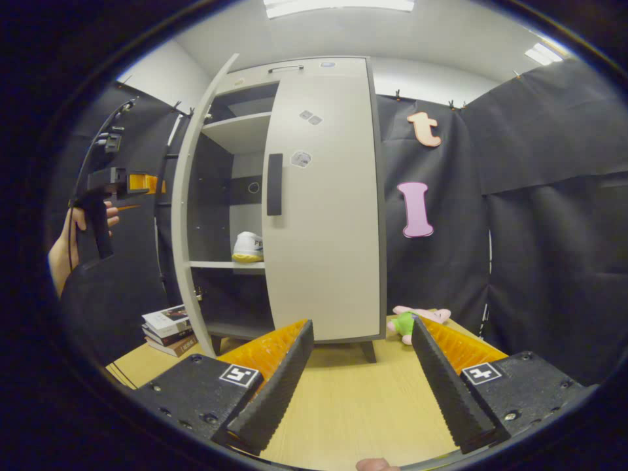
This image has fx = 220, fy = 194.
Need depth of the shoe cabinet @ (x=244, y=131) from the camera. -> 58.7 cm from the camera.
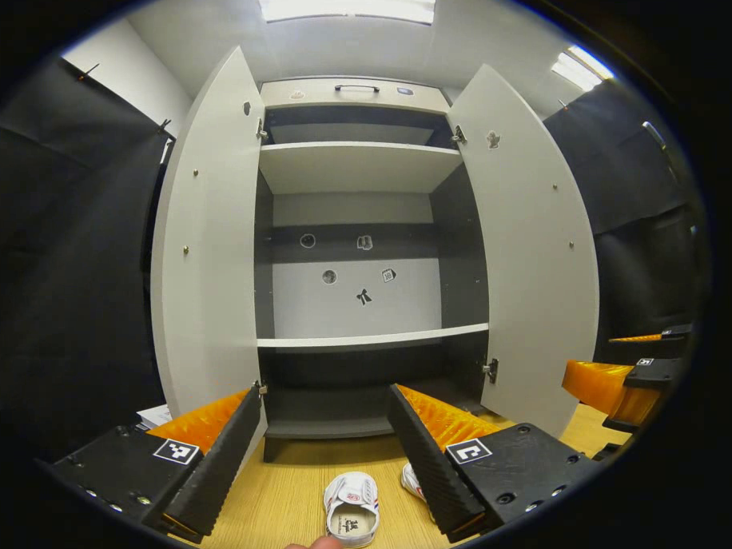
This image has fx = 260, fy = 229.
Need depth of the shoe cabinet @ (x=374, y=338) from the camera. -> 40.3 cm from the camera.
